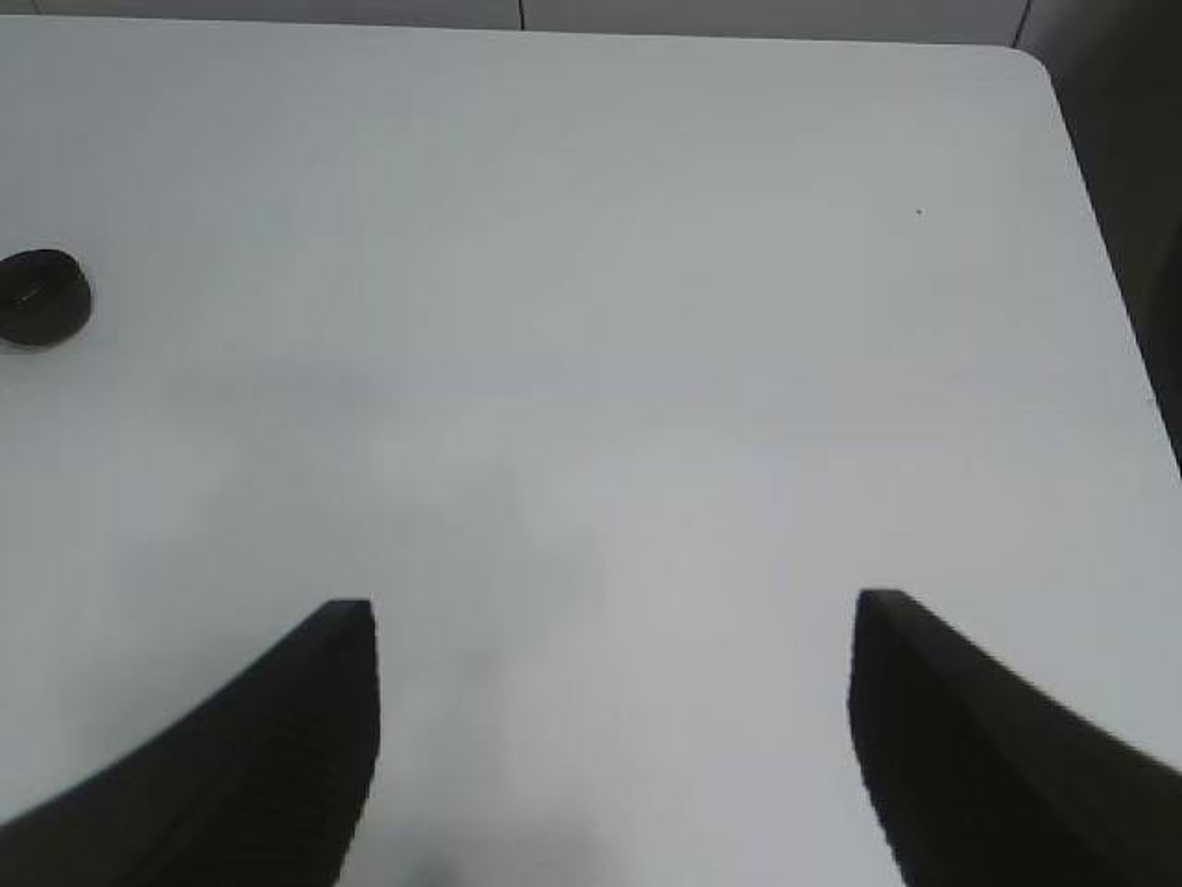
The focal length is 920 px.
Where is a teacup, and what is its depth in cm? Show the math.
Location: (41, 298)
Opposite edges: (46, 250), (46, 348)
Span in pixels = 348 − 250 = 98 px
Physical span ≈ 4.7 cm
Depth = focal length × physical span ÷ span in pixels = 920 × 4.7 ÷ 98 = 44.1 cm
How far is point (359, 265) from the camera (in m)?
0.475
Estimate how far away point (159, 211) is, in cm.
49.2
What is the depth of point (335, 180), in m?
0.512
